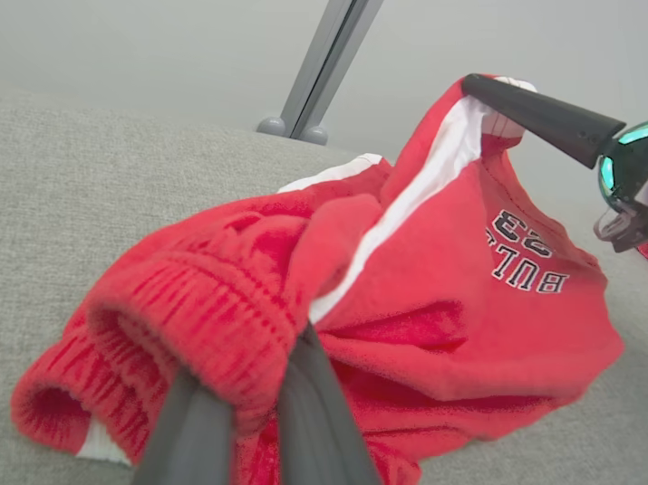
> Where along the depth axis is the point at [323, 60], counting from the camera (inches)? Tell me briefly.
From where the picture was taken, the point at [323, 60] is about 23.7in away.
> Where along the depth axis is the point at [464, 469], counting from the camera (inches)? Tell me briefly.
From where the picture was taken, the point at [464, 469] is about 7.1in away.
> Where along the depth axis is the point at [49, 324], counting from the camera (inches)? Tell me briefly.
From where the picture was taken, the point at [49, 324] is about 5.6in away.
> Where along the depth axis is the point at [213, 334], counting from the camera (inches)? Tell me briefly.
From where the picture was taken, the point at [213, 334] is about 2.9in away.
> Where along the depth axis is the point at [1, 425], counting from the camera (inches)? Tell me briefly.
From where the picture was taken, the point at [1, 425] is about 4.6in away.
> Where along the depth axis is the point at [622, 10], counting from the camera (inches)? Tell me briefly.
From where the picture was taken, the point at [622, 10] is about 26.7in away.
